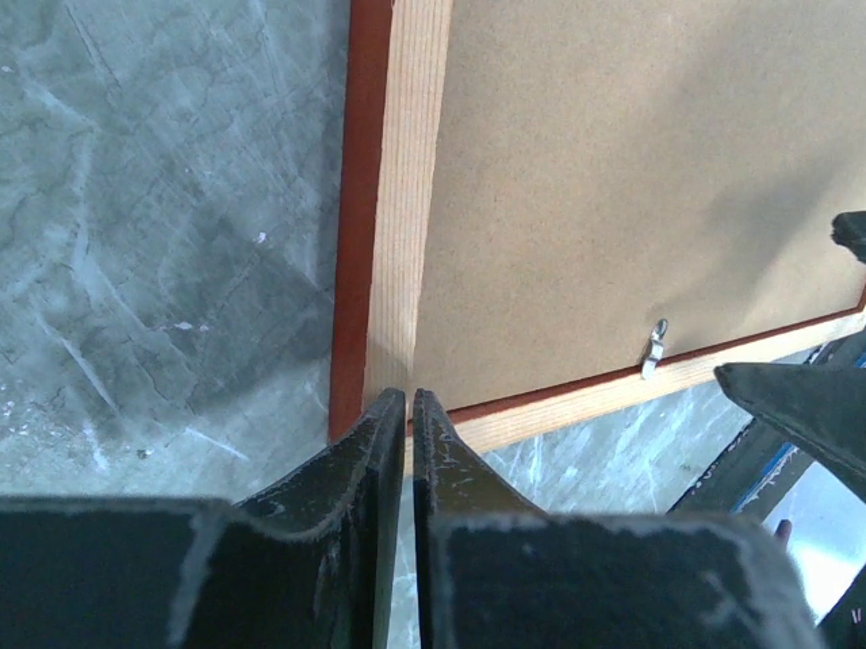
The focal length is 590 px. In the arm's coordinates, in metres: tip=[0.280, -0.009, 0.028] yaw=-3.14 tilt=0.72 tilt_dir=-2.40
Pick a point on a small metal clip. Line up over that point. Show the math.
Small metal clip: at (654, 354)
Going straight down, the gripper lands at: (366, 360)
Error right in the picture ~ 0.113 m
Error up in the picture ~ -0.022 m
Picture right, in the arm's axes = (cos(yaw), sin(yaw)) = (cos(-3.14), sin(-3.14)) = (-1.000, -0.002)
Picture up, in the arm's axes = (-sin(yaw), cos(yaw)) = (0.002, -1.000)
Move = error right * picture right + error up * picture up = 0.113 * (-1.000, -0.002) + (-0.022) * (0.002, -1.000) = (-0.113, 0.022) m
New position = tip + move = (0.280, -0.009) + (-0.113, 0.022) = (0.167, 0.013) m
Distance to move = sqrt((-0.113)**2 + 0.022**2) = 0.115 m
Lined up before moving (within 0.02 m)? 0.115 >= 0.02, so no
